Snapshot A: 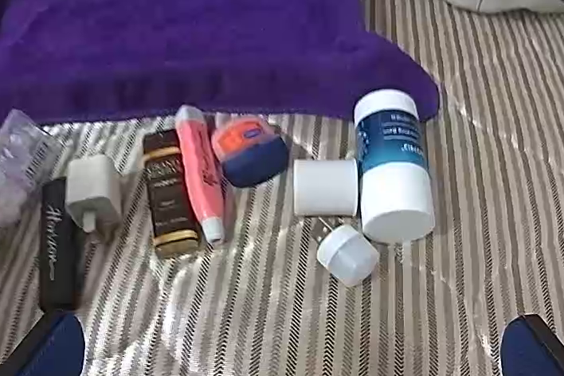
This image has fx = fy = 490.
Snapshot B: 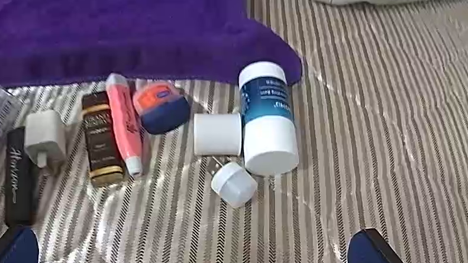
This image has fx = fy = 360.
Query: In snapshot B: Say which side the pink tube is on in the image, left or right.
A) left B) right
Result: A
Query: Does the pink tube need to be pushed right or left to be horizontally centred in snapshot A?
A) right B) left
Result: A
